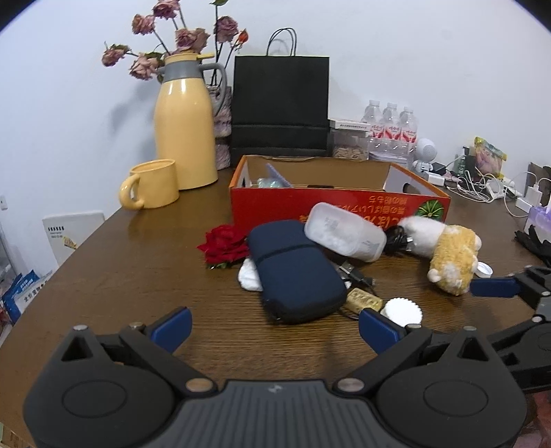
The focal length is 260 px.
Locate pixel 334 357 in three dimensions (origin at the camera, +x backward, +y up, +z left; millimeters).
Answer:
(-178, -104, -46)

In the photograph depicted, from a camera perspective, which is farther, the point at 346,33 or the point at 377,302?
the point at 346,33

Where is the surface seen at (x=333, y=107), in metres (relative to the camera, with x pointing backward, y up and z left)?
(-0.730, 0.367, -0.179)

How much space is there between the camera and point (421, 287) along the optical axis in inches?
9.96

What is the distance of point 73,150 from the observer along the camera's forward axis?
74.1cm

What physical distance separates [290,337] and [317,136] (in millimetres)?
574

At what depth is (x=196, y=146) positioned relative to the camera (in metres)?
0.521

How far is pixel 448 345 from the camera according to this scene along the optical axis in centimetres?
7.3

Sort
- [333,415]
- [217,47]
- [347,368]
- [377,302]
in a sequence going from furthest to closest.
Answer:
1. [217,47]
2. [377,302]
3. [347,368]
4. [333,415]

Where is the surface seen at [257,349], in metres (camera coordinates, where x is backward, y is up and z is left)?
(-0.186, -0.099, 0.015)

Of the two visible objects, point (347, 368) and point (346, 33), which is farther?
point (346, 33)

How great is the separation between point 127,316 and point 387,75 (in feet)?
2.932

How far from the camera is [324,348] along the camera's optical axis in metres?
0.187

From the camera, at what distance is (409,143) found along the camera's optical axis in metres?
0.719

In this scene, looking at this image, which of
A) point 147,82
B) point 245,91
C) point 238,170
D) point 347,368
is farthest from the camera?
point 147,82

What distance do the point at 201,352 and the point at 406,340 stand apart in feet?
0.528

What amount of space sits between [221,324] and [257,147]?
55.2 cm

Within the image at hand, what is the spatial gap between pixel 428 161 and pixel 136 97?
98.9 centimetres

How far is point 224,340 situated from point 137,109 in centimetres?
81.8

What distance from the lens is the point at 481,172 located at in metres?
0.738

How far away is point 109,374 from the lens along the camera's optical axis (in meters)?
0.051

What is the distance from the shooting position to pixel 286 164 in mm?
529

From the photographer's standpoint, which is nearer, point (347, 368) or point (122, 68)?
point (347, 368)
